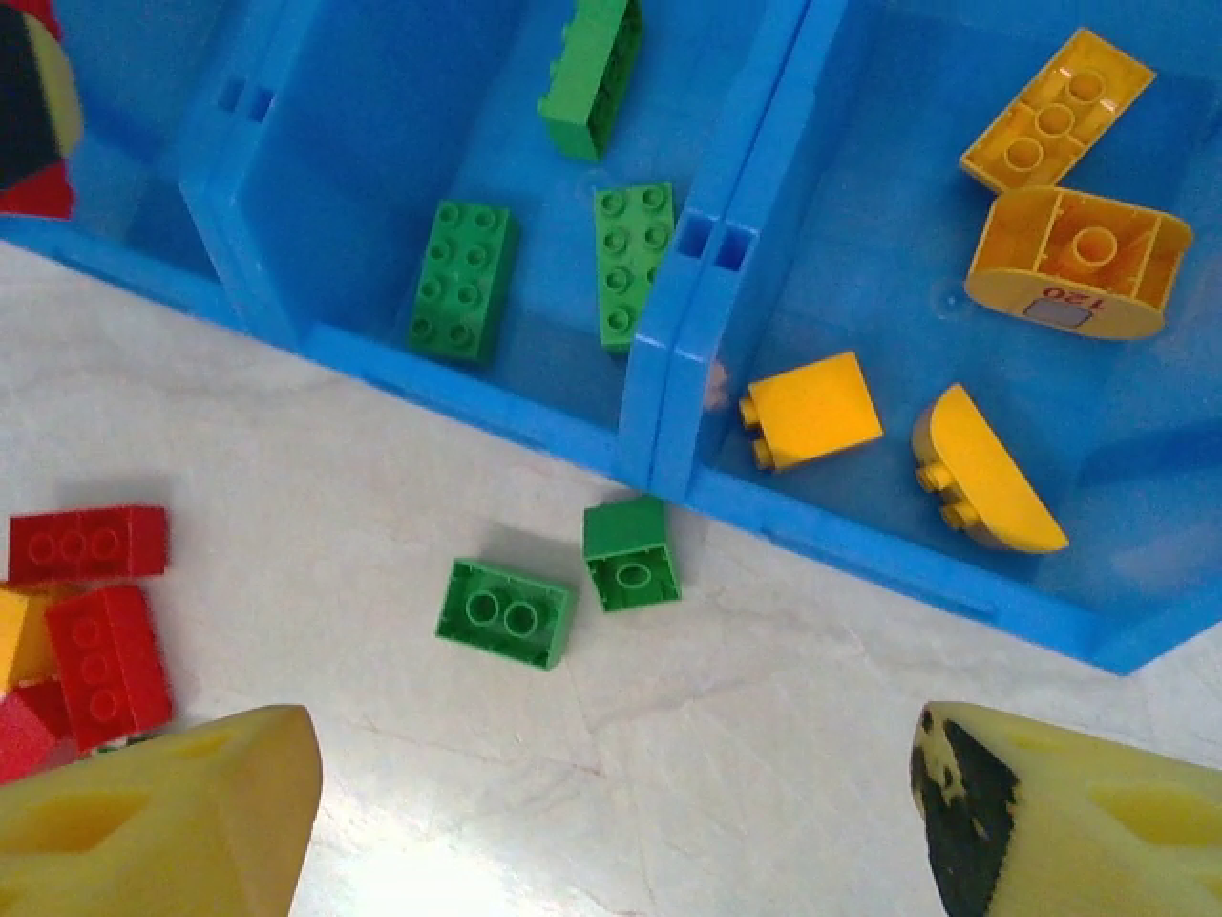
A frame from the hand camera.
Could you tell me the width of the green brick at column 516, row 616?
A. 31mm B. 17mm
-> A
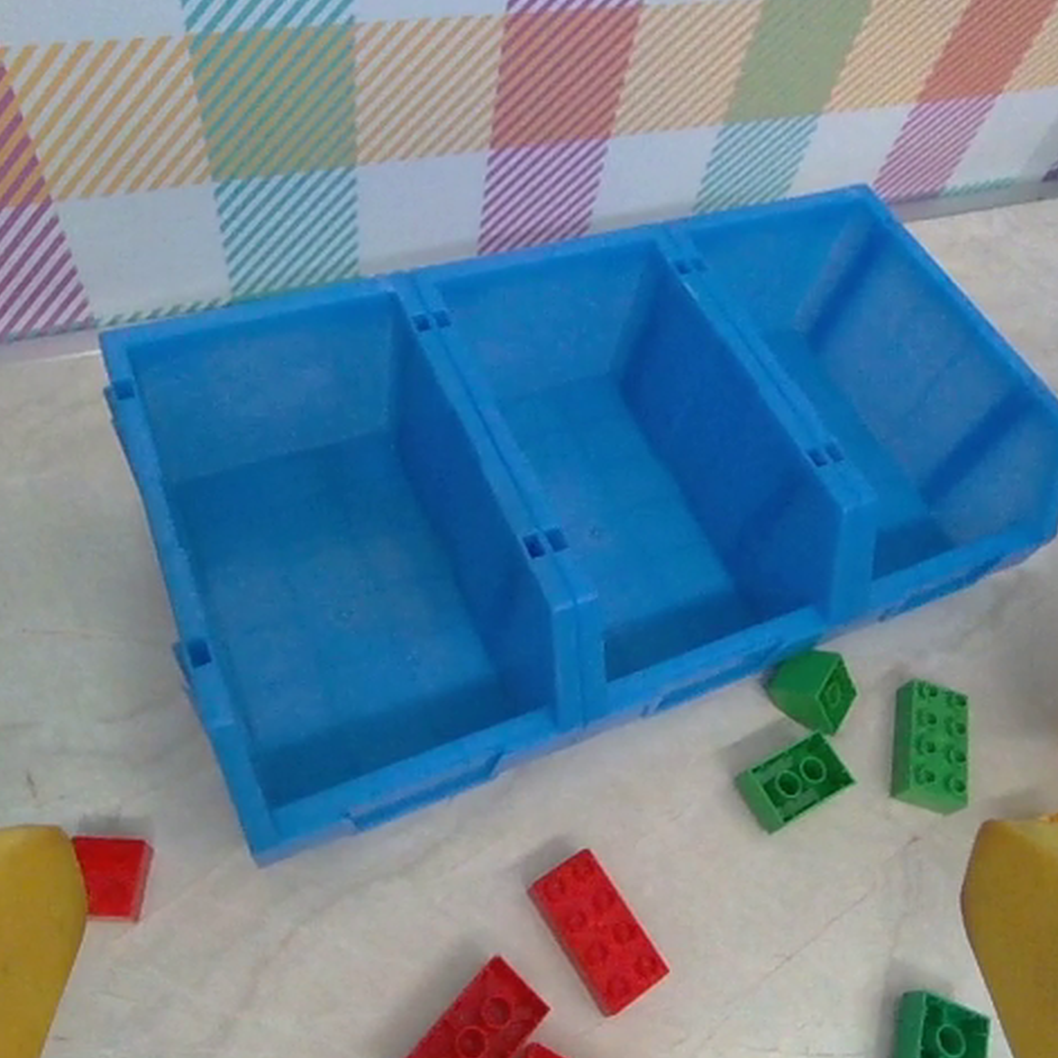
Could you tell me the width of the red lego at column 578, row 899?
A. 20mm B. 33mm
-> B
